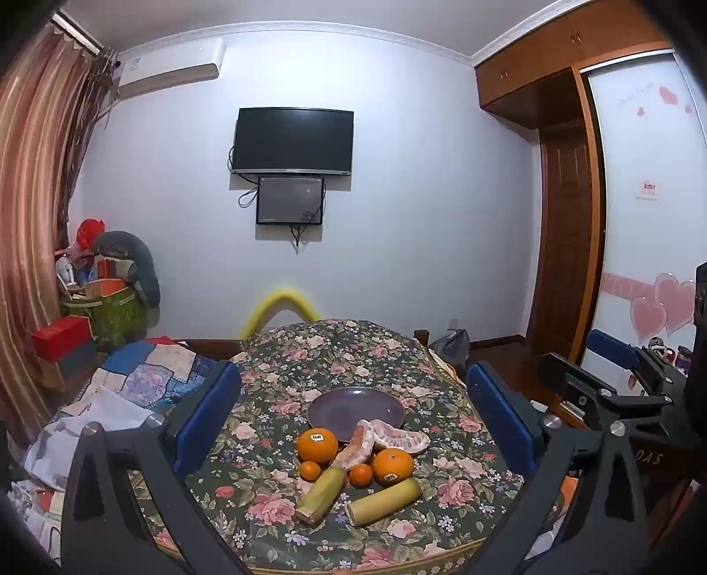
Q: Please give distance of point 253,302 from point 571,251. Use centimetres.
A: 239 centimetres
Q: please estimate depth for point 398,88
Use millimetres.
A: 1558 millimetres
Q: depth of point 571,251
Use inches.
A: 64 inches
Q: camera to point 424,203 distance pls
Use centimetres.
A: 177 centimetres
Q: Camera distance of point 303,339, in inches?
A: 34 inches
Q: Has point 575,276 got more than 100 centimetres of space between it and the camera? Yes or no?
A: yes
